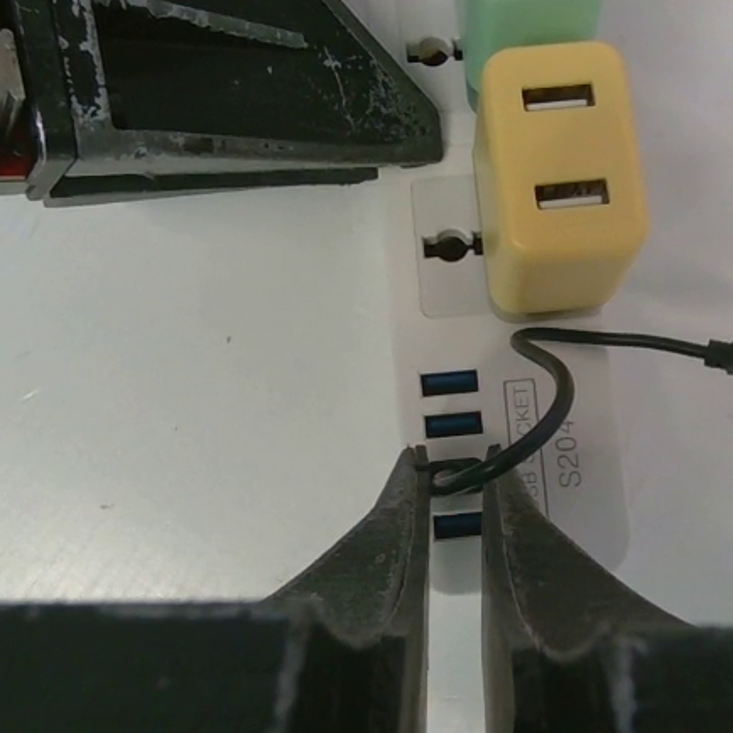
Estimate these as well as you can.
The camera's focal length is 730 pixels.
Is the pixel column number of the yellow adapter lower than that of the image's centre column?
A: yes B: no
B
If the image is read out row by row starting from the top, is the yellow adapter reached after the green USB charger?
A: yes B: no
A
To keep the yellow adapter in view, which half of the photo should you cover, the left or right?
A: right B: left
B
